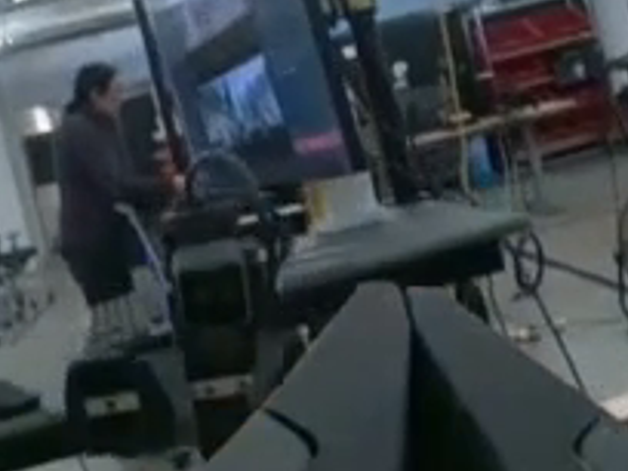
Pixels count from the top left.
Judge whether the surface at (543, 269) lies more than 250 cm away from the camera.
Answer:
yes
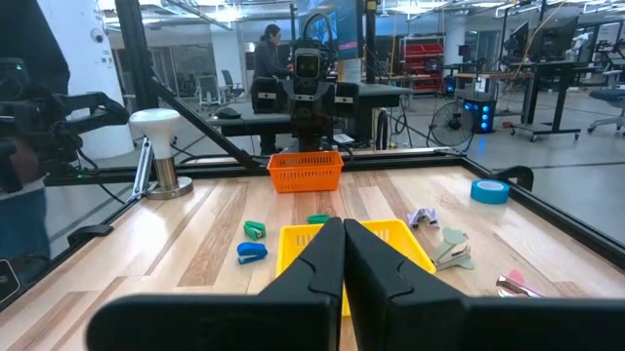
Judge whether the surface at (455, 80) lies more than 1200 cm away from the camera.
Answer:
no
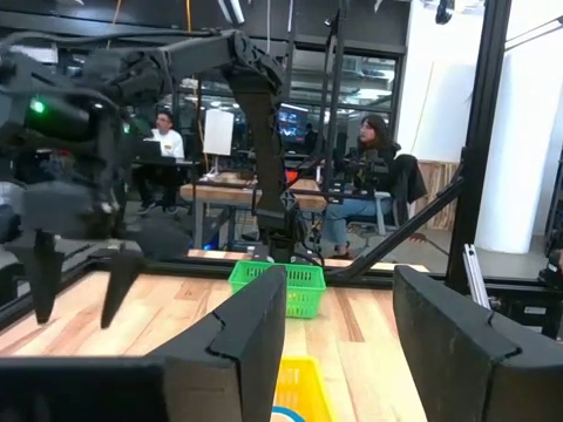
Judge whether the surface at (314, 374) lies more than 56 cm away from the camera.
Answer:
no
